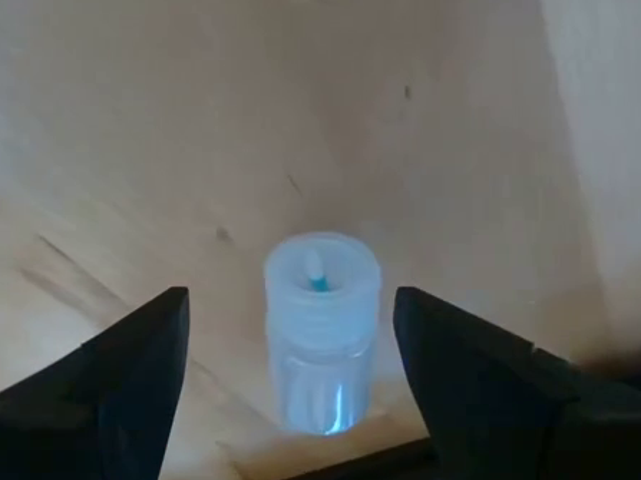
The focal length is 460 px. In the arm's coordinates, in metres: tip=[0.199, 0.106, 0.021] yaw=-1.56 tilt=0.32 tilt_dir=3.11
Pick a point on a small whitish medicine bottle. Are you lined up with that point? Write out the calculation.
Small whitish medicine bottle: pixel (320, 331)
Spot straight below the gripper: (292, 211)
Offset right in the image ≈ 0.009 m
Offset up in the image ≈ -0.030 m
Image right, in the arm's axes = (cos(yaw), sin(yaw)) = (cos(-1.56), sin(-1.56)) = (0.011, -1.000)
Image up, in the arm's axes = (-sin(yaw), cos(yaw)) = (1.000, 0.011)
Move = offset right × image right + offset up × image up = 0.009 × (0.011, -1.000) + (-0.030) × (1.000, 0.011) = (-0.030, -0.009) m
Target = tip + move = (0.199, 0.106) + (-0.030, -0.009) = (0.169, 0.097) m
Distance to move = √((-0.030)² + (-0.009)²) = 0.031 m
Lined up (within 0.02 m)? 0.031 ≥ 0.02, so no
